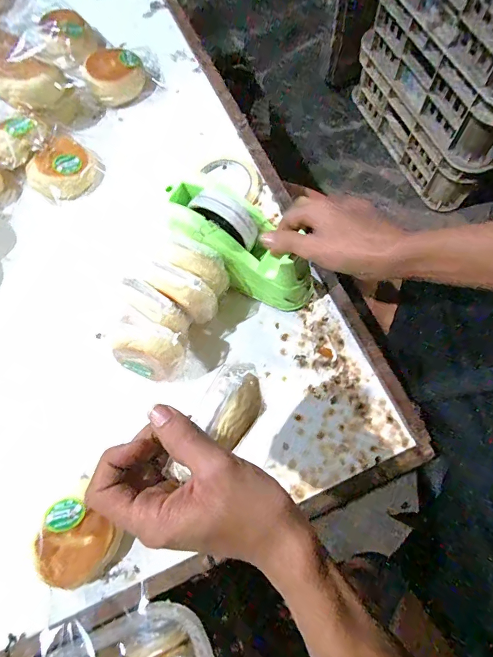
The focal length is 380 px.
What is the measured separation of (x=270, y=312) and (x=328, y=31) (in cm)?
76.1

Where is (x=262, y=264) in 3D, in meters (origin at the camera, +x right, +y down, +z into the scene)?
(0.019, -0.074, 0.437)

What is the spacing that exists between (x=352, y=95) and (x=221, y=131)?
0.518 m

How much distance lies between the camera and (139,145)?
0.591 meters

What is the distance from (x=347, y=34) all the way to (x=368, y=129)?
0.200m

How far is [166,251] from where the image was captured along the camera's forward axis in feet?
1.406

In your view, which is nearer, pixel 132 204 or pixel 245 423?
pixel 245 423

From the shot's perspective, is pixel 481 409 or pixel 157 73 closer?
pixel 481 409

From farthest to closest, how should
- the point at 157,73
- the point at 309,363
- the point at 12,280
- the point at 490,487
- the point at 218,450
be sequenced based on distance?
the point at 157,73, the point at 12,280, the point at 309,363, the point at 490,487, the point at 218,450

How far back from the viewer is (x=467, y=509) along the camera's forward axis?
1.248 feet

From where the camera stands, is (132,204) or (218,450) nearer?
(218,450)

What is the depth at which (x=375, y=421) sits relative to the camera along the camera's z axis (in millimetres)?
449

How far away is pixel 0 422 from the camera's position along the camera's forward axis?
468 mm

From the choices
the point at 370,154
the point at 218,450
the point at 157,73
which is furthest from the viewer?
the point at 370,154

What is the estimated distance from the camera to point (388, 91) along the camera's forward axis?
0.809 meters

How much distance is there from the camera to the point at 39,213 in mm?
555

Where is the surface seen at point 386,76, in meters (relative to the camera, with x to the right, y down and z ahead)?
(0.296, -0.532, 0.801)

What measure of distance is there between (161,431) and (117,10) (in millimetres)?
831

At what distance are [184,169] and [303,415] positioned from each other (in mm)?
401

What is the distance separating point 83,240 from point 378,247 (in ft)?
1.366

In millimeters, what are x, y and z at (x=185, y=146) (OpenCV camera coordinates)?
(-94, -283, 588)

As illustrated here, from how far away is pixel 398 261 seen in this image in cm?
35.3

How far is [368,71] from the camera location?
0.853 meters
